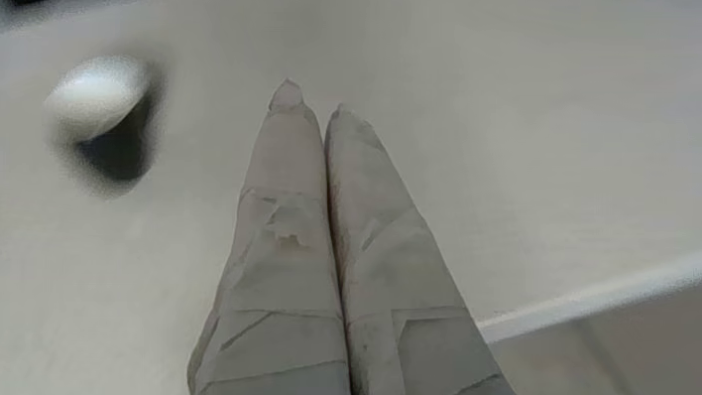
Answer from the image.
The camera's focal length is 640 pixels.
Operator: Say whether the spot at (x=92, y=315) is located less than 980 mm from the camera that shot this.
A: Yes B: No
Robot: A
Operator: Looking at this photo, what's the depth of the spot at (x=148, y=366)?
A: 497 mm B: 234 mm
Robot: A
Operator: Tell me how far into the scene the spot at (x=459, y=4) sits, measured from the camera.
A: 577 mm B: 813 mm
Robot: B
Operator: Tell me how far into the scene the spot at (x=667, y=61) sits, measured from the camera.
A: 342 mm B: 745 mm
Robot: B
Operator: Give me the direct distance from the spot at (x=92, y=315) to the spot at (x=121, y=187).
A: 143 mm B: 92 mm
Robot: A
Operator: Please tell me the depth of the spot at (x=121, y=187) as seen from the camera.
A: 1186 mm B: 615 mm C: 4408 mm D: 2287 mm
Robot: B
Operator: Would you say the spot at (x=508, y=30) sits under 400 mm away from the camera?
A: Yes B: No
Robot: B
